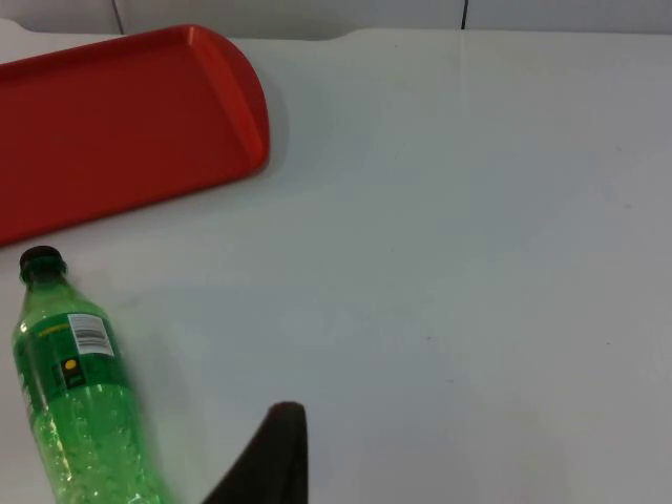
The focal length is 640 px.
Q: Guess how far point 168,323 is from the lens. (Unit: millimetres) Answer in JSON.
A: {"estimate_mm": 477}
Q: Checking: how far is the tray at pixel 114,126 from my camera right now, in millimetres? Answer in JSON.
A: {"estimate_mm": 622}
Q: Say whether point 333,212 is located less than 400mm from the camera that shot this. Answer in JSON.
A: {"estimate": false}
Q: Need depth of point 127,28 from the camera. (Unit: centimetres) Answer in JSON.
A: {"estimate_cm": 75.9}
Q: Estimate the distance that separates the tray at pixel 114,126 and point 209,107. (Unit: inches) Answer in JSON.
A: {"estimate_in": 3.6}
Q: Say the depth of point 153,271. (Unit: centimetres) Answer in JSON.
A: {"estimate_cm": 50.9}
